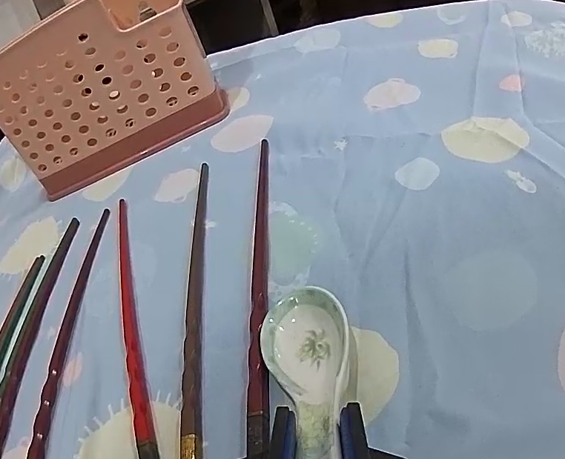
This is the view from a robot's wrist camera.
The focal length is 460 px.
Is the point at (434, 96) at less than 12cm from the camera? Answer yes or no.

no

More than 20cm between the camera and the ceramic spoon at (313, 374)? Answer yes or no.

no

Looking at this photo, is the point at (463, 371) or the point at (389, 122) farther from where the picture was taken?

The point at (389, 122) is further.

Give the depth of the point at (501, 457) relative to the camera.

Estimated at 12.3cm.

